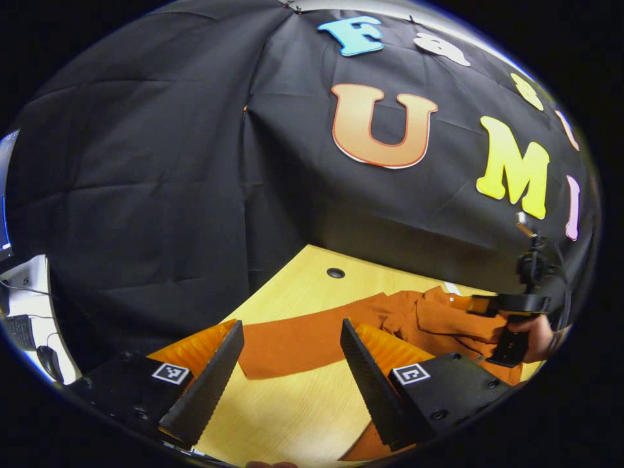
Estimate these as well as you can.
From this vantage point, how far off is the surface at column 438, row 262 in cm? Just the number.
59.3
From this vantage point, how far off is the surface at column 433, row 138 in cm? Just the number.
46.6
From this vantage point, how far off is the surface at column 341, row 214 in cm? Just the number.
62.8
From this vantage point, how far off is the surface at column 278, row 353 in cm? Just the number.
27.4
